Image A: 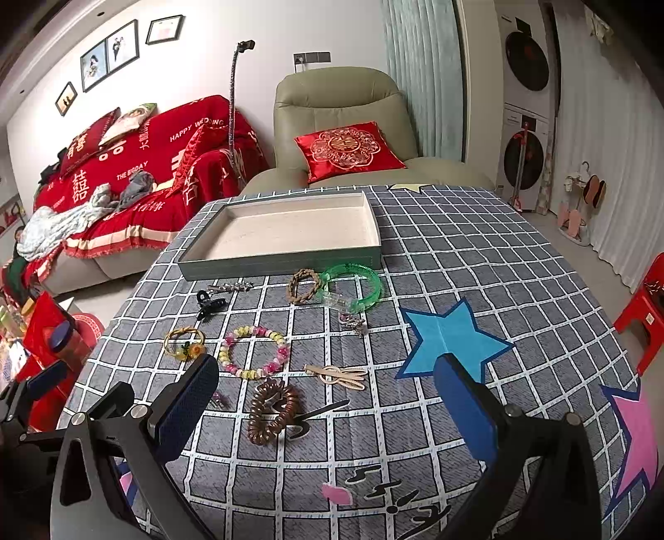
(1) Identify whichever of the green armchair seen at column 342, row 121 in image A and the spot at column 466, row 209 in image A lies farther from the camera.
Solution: Farther: the green armchair seen at column 342, row 121 in image A
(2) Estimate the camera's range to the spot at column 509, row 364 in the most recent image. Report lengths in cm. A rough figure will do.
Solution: 20 centimetres, roughly.
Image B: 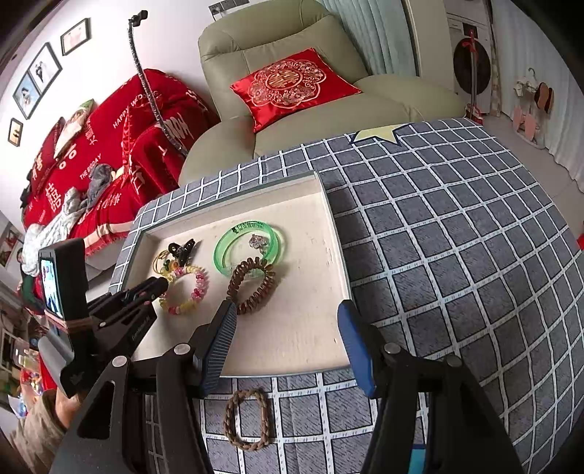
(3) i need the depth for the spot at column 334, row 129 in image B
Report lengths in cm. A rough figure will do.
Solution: That's 54 centimetres.
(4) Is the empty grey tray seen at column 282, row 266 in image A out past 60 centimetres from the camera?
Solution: no
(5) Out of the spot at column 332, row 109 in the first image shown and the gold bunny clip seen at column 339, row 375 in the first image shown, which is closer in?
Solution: Looks like the gold bunny clip seen at column 339, row 375 in the first image shown.
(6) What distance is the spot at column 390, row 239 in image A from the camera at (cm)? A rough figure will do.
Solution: The camera is 39 centimetres from the spot at column 390, row 239 in image A.
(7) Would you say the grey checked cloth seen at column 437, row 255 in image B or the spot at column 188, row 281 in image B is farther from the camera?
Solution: Farther: the spot at column 188, row 281 in image B
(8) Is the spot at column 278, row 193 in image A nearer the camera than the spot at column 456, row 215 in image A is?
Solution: no
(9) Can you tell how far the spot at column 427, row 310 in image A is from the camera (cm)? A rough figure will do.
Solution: Roughly 27 centimetres from the viewpoint.
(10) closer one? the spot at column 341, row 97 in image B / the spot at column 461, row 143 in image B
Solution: The spot at column 461, row 143 in image B is closest.
